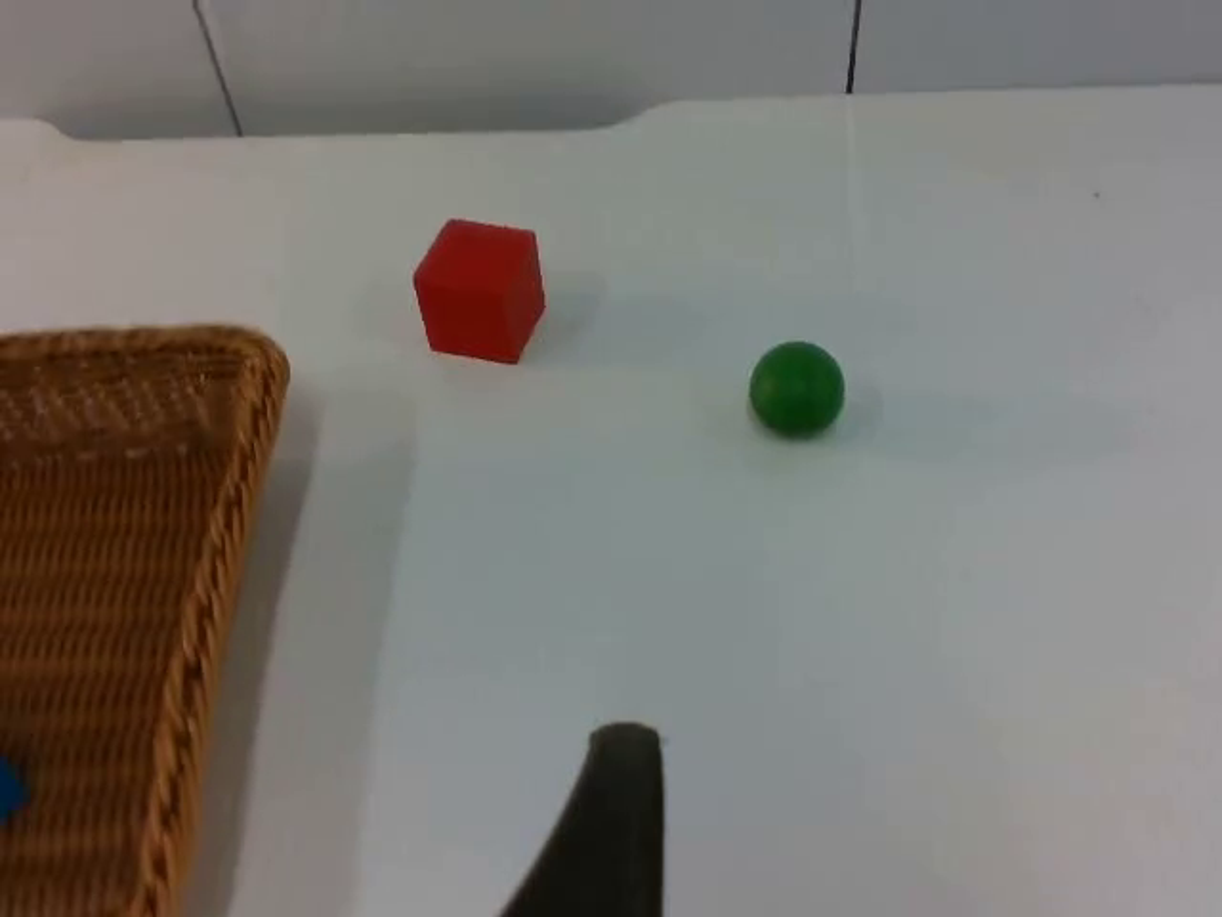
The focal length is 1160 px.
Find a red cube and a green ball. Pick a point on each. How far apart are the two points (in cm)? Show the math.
Red cube: at (478, 277), depth ≈ 56.0 cm
Green ball: at (795, 377), depth ≈ 51.9 cm
Gap across the image ≈ 15.5 cm
Depth gap = 56.0 - 51.9 = 4.1 cm
Straight-line distance = sqrt(gap across the image^2 + depth gap^2) = sqrt(15.5^2 + 4.1^2) = 16.0 cm
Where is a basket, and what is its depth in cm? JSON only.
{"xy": [138, 434], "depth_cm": 54.8}
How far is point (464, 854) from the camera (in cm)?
42.2
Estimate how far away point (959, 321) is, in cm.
58.6
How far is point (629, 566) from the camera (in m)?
0.501
